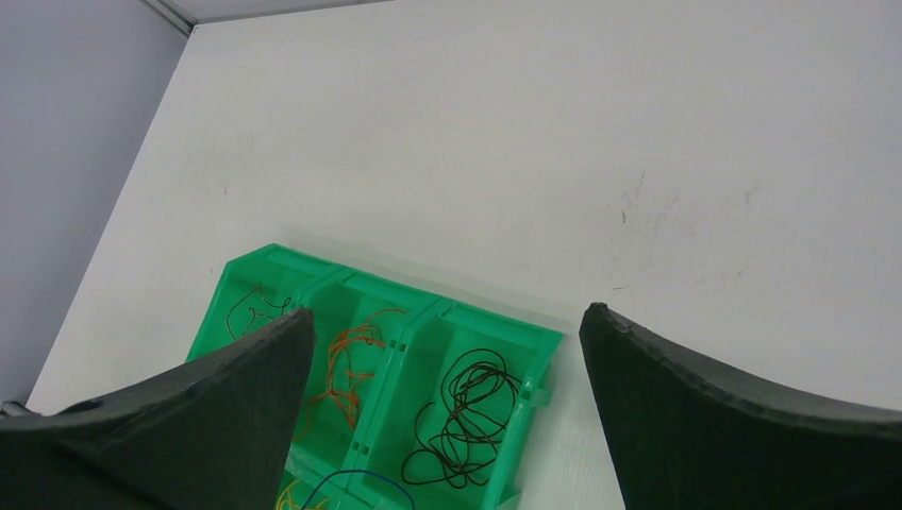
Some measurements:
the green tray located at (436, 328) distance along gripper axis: 0.14 metres
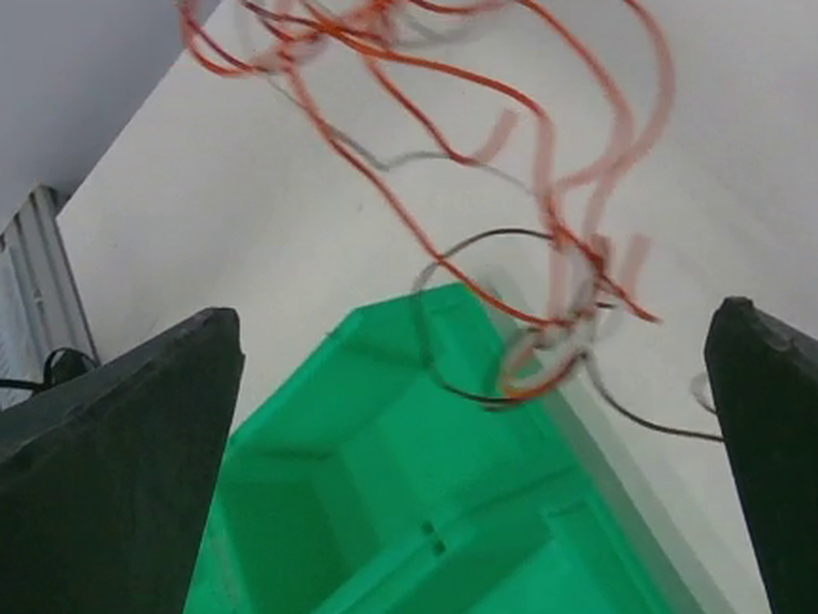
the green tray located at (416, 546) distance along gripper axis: 0.04 metres
